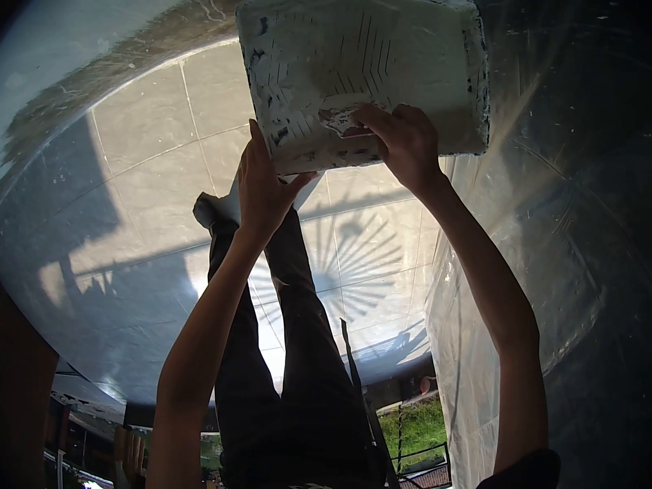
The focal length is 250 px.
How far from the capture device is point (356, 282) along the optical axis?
3.980 ft

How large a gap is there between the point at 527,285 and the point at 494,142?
38.0 cm

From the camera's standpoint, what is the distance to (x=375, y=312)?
4.531ft

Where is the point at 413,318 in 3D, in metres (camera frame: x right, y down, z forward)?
(0.554, 0.467, 1.475)

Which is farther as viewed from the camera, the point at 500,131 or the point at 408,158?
the point at 500,131

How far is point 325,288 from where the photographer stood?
1181 millimetres

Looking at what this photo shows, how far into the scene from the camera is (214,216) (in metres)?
0.84

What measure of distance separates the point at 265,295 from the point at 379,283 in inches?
22.63

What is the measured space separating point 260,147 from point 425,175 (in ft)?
0.72

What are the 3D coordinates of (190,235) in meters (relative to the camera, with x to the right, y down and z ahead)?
(-0.543, -0.037, 0.897)

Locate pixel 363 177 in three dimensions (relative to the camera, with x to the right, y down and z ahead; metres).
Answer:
(0.142, -0.249, 0.908)

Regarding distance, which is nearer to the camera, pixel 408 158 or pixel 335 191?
pixel 408 158

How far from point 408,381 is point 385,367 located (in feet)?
1.05

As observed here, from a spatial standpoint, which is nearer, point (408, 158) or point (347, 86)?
point (408, 158)

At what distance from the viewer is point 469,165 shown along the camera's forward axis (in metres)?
0.69

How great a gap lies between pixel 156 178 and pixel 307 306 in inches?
27.92

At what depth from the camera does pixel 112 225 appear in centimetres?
78.1

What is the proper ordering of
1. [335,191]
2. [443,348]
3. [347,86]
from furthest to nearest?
[443,348]
[335,191]
[347,86]

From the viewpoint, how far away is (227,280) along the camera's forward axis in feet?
0.93

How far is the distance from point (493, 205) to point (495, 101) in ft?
0.97

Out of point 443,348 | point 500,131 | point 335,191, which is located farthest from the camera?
point 443,348

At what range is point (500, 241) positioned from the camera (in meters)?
0.58

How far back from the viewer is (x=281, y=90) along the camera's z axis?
0.30 meters
